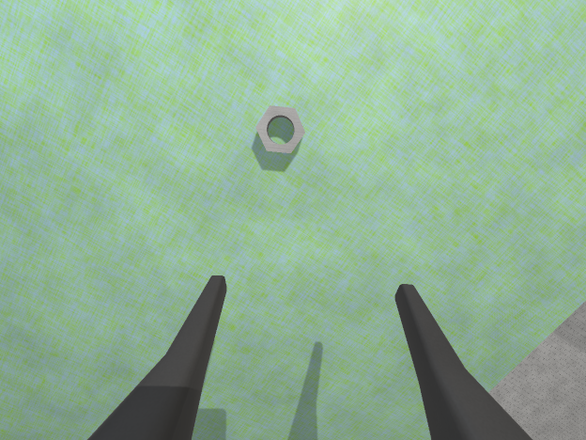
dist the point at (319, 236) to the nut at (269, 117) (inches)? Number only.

4.3

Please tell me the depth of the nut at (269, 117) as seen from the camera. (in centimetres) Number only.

19.7

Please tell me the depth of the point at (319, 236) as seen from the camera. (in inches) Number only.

9.5

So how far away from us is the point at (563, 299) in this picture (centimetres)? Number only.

26.5

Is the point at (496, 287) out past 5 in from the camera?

yes

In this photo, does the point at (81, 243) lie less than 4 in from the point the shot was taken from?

no

